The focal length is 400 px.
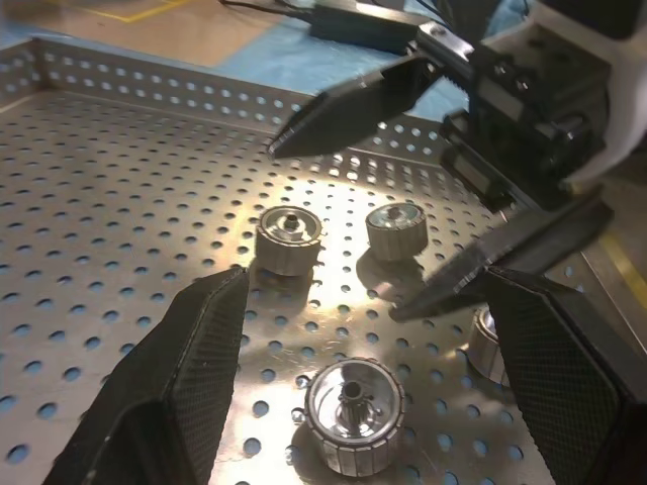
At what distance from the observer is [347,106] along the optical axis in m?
0.151

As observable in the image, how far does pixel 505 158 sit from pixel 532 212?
1.20 inches

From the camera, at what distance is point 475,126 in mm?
158

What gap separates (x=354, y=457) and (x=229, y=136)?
0.864 ft

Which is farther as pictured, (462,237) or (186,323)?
(462,237)

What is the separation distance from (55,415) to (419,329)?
0.505 ft

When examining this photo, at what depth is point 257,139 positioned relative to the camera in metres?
0.330

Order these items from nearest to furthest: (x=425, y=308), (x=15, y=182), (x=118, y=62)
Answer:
(x=425, y=308), (x=15, y=182), (x=118, y=62)

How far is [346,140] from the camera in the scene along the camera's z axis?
0.528 feet

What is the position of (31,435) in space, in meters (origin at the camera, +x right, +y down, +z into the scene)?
(-0.101, 0.065, 0.134)

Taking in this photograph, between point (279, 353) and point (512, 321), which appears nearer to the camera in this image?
point (512, 321)

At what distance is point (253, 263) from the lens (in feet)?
0.718

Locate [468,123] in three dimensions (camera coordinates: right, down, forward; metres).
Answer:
(0.057, -0.049, 0.161)

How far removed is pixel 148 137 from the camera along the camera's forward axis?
0.302 m

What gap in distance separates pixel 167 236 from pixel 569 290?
7.91 inches

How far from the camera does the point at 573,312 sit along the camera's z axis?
7.3 centimetres

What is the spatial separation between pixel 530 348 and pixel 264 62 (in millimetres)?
491

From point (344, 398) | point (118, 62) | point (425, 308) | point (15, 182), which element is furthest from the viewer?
point (118, 62)

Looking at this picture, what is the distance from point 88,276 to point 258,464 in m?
0.121

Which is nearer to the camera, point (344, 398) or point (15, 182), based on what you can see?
point (344, 398)

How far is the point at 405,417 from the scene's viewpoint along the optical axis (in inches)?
6.31

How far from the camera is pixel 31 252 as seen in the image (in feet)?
0.642

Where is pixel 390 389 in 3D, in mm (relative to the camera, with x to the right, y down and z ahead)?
(23, 52, 144)
